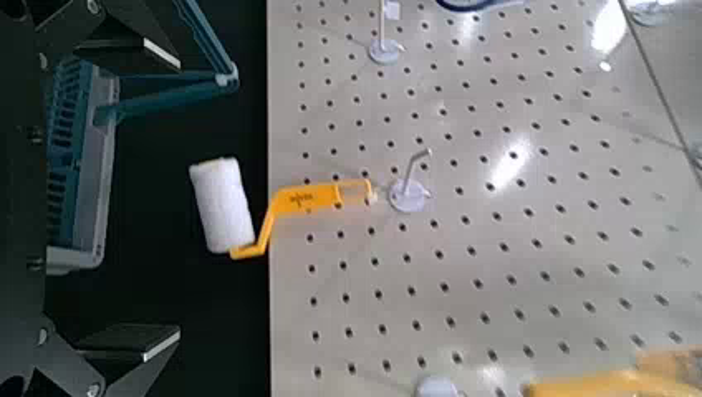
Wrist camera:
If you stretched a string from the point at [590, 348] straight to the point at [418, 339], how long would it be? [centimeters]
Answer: 14 cm
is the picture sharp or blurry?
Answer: blurry
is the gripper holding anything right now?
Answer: no, nothing
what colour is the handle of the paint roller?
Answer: the handle is yellow-orange.
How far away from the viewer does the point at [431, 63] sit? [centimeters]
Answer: 39 cm
